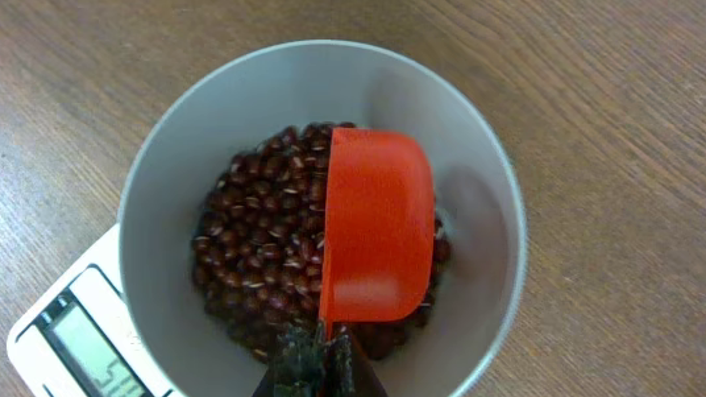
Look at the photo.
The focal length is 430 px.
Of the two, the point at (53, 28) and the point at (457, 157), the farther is the point at (53, 28).
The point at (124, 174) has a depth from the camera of 21.6 cm.
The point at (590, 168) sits 21.7 cm from the camera.
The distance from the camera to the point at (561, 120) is 22.1 cm.
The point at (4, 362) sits 19.9 cm from the camera.
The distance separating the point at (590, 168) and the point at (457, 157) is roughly 10.5 cm.
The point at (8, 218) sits 21.2 cm from the camera.
